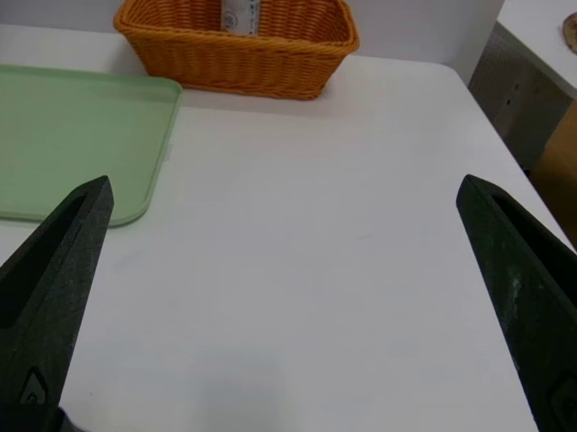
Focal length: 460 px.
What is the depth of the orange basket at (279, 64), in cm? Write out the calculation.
Real size ≈ 26.9 cm
Edges: (115, 28), (352, 50)
Size in the image = √((352 - 115)² + (50 - 28)²) = 238 px
Distance = focal length · real size / size in the image = 460 · 26.9 / 238 = 52.0 cm
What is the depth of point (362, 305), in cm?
35.5
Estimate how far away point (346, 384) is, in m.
0.304
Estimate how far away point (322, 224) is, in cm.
42.0
